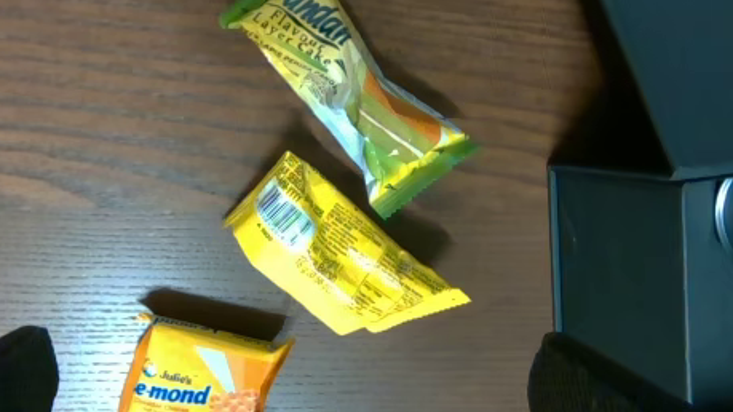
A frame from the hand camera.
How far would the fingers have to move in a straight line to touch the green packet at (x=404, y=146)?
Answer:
149 millimetres
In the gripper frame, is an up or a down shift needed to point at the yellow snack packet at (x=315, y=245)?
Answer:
down
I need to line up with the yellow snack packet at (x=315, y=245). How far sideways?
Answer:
12 millimetres right
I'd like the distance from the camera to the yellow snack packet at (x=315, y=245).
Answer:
228 millimetres
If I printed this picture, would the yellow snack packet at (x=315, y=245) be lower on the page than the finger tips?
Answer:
no
